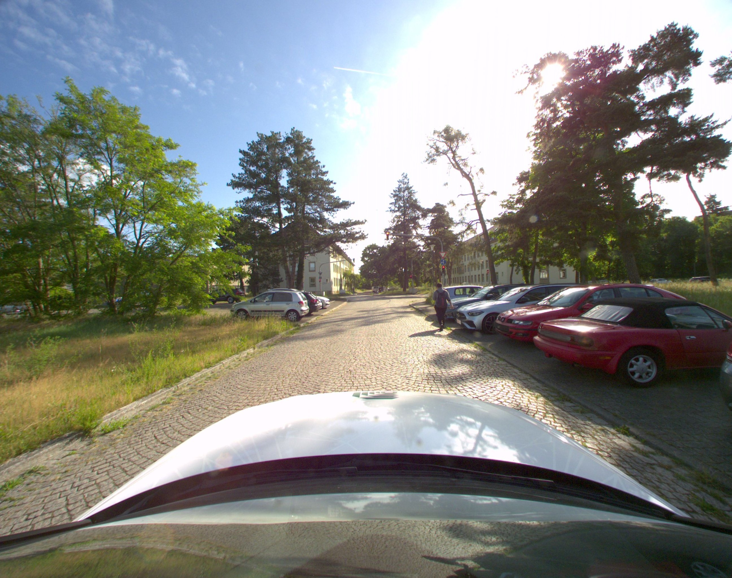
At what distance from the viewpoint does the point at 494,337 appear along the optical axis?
25.8 feet

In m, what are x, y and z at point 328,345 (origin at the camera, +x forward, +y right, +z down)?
(7.35, -1.15, 1.53)

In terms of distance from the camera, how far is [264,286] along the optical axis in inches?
2167

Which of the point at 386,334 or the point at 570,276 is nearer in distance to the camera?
the point at 386,334

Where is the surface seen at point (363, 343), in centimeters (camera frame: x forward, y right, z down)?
(737, -21, 149)

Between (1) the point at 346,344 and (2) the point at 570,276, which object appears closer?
(1) the point at 346,344

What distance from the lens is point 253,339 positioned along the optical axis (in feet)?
26.7

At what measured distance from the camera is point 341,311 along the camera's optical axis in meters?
18.9

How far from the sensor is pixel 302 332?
10252 mm

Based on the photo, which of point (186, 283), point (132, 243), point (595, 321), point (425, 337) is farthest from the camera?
point (132, 243)

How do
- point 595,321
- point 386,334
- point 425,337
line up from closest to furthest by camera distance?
point 595,321 < point 425,337 < point 386,334

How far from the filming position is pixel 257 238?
3111 centimetres

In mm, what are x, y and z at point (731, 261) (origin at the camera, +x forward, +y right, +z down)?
(66307, 87342, -6176)

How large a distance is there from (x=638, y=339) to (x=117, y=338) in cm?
1257

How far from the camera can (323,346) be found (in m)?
7.22

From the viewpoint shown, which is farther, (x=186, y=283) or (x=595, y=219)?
(x=595, y=219)

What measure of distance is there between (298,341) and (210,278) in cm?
745

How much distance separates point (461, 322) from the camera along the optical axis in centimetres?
920

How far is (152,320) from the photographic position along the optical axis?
11.2 m

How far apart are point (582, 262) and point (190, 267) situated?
3072 cm

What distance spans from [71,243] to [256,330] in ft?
29.3

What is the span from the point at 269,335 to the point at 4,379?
519 centimetres

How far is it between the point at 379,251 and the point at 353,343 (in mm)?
64375
